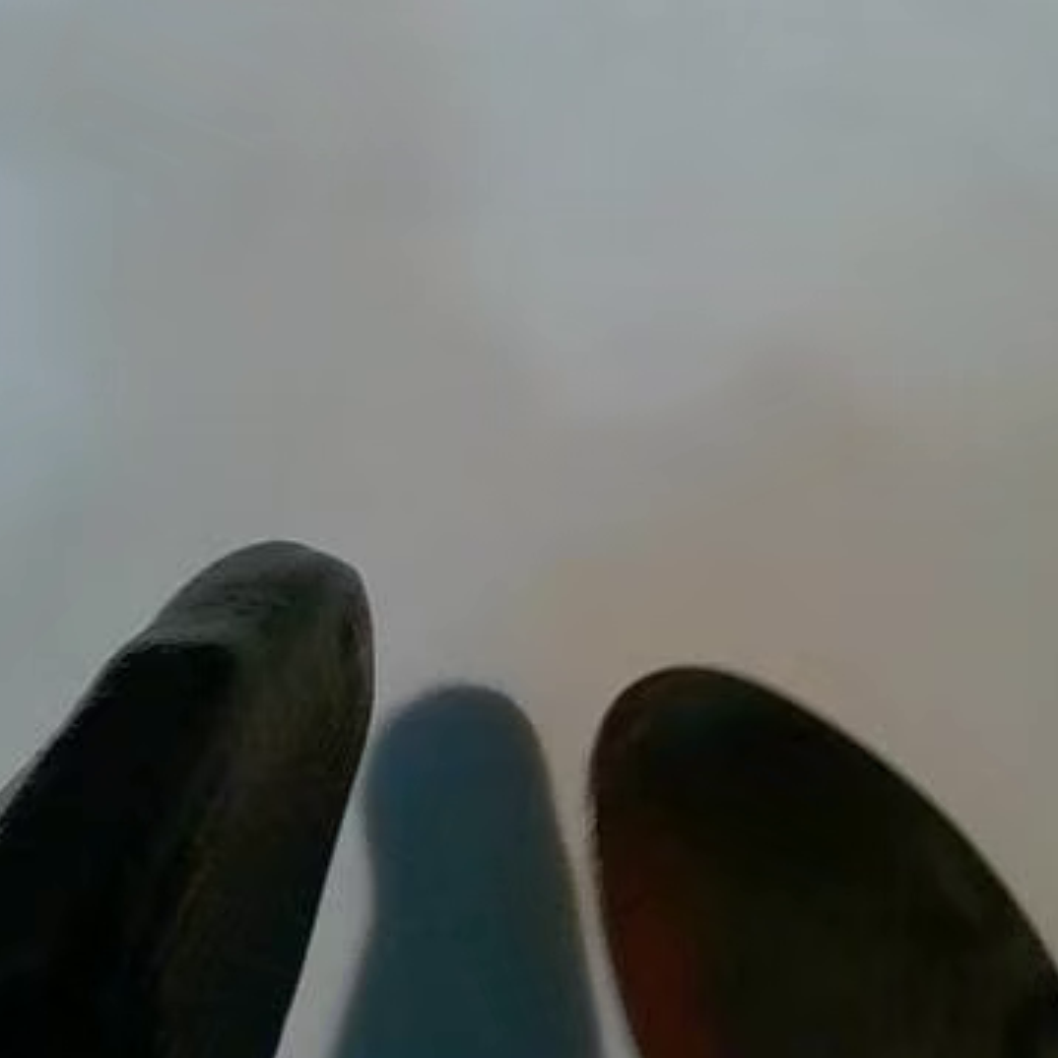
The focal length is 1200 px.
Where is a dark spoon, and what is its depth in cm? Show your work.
Location: (843, 970)
Edge pixels: (607, 944), (1044, 944)
Apparent span = 1044 - 607 = 437 px
Physical span ~ 4.1 cm
Distance from the camera = focal length * physical span / apparent span = 1200 * 4.1 / 437 = 11.3 cm
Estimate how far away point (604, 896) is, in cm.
11.6
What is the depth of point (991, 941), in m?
0.109
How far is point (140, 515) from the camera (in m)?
0.136
